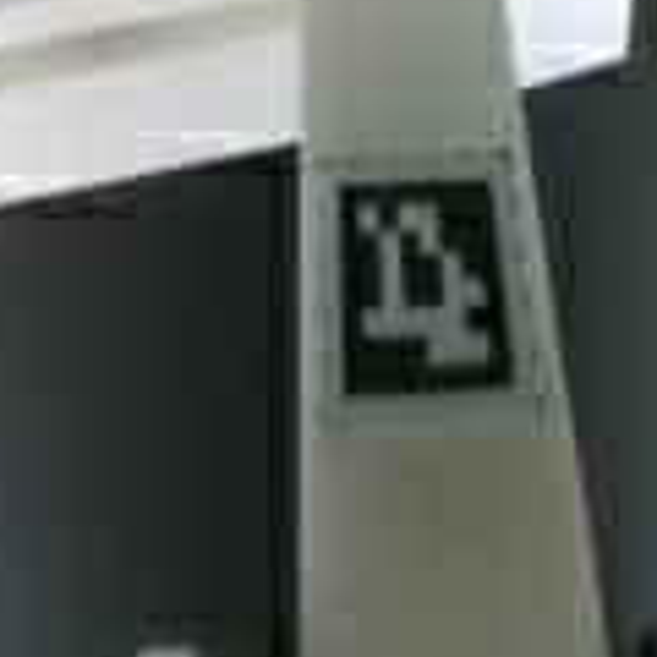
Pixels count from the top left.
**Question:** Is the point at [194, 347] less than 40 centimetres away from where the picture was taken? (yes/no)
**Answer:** Yes

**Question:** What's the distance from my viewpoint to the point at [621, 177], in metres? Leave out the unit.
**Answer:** 0.268

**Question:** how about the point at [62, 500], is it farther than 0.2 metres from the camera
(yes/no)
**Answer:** Yes

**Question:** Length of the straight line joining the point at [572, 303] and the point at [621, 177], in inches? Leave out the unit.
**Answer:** 1.3

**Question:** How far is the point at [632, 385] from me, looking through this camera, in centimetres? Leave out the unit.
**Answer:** 31.2

